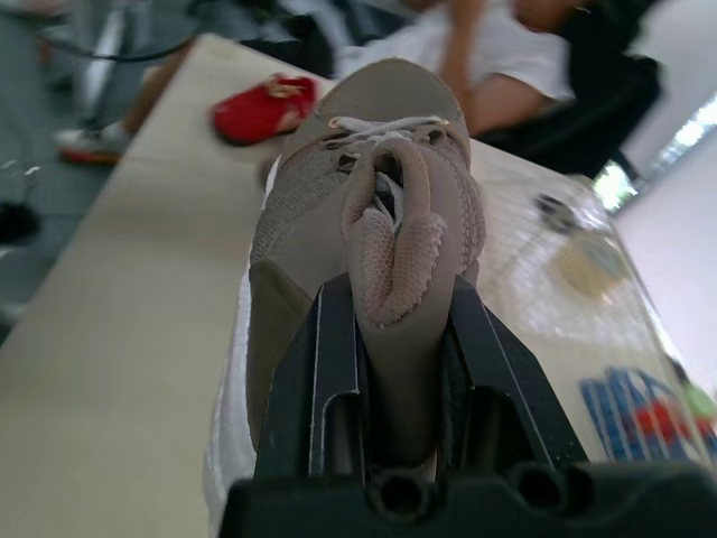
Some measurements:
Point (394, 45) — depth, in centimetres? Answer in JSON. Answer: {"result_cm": 106.3}
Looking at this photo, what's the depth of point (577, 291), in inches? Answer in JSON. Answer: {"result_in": 25.1}
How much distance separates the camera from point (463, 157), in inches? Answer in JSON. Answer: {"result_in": 6.4}
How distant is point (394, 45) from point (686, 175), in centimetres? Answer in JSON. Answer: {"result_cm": 72.1}
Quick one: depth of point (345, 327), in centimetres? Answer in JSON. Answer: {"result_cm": 6.8}
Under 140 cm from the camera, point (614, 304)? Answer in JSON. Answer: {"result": true}
